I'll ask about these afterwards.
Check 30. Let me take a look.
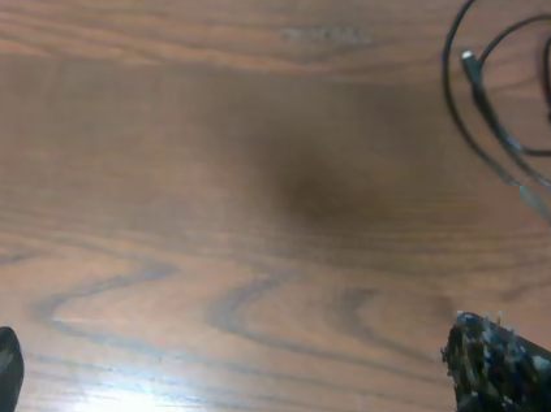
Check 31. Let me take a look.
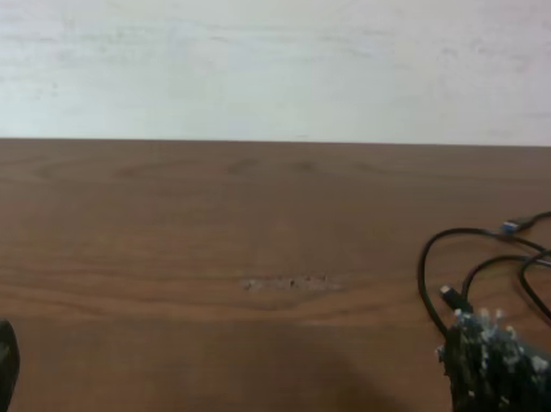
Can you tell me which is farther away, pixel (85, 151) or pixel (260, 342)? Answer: Pixel (85, 151)
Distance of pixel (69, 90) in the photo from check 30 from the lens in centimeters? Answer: 35.3cm
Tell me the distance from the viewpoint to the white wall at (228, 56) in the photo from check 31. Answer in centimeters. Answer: 55.2cm
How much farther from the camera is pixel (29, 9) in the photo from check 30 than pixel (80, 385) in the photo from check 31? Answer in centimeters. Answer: 10.9cm
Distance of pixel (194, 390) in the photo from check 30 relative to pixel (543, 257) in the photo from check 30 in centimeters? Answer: 29.3cm
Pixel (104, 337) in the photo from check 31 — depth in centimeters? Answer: 29.4cm
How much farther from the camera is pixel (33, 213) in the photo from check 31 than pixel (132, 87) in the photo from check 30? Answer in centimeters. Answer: 5.9cm
